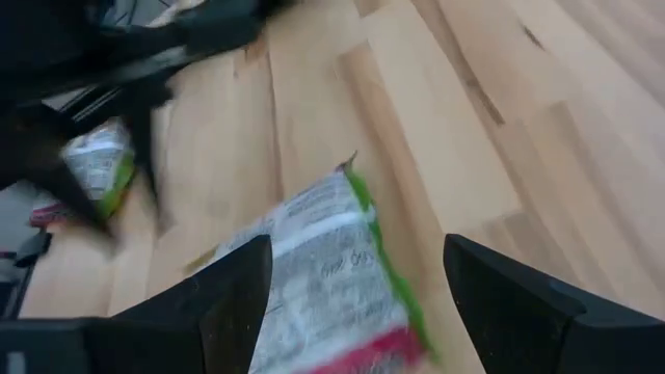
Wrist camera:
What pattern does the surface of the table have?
Wood grain in light planks
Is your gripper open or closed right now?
My gripper is open.
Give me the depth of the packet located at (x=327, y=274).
0.167 meters
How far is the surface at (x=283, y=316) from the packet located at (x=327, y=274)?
0.031 meters
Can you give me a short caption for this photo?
Gripper above a packet on a wooden table
